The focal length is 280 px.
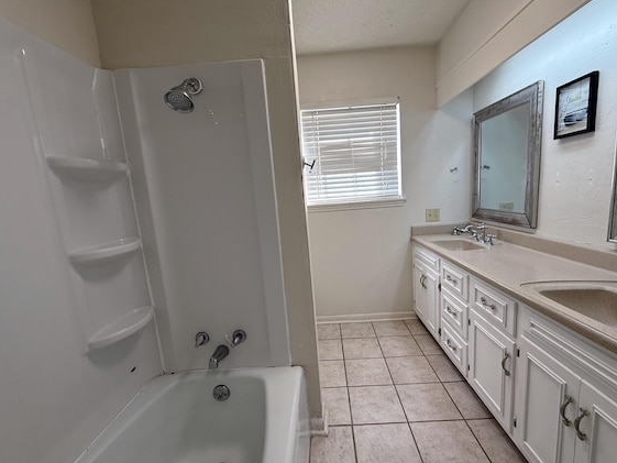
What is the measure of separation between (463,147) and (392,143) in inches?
26.2

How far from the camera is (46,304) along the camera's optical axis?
94cm

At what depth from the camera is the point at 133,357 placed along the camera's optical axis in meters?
1.30

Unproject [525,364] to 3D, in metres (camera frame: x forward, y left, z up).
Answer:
(1.18, -0.96, -0.59)

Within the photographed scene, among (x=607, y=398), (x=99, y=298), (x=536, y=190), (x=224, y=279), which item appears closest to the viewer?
(x=607, y=398)

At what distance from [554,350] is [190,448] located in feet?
5.34

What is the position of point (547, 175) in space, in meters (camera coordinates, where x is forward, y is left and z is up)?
(1.77, -1.57, 0.37)

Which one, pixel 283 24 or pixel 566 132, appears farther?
pixel 566 132

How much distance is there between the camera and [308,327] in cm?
145

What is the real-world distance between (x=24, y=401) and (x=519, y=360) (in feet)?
6.03

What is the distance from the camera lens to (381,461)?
1381 millimetres

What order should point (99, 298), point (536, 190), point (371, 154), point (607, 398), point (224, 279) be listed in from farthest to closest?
point (371, 154)
point (536, 190)
point (224, 279)
point (99, 298)
point (607, 398)

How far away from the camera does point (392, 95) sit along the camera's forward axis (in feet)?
8.39

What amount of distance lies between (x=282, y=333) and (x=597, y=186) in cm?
185

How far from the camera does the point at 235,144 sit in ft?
4.32

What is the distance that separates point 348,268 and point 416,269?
656 mm

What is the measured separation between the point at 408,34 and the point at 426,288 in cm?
213

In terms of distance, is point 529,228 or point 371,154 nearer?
point 529,228

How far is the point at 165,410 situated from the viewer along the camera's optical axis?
51.3 inches

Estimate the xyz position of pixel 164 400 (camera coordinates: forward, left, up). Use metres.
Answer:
(1.31, 0.67, -0.79)

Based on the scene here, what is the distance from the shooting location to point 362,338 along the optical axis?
2544 millimetres

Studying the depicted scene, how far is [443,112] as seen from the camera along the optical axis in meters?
2.56

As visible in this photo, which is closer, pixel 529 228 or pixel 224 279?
pixel 224 279
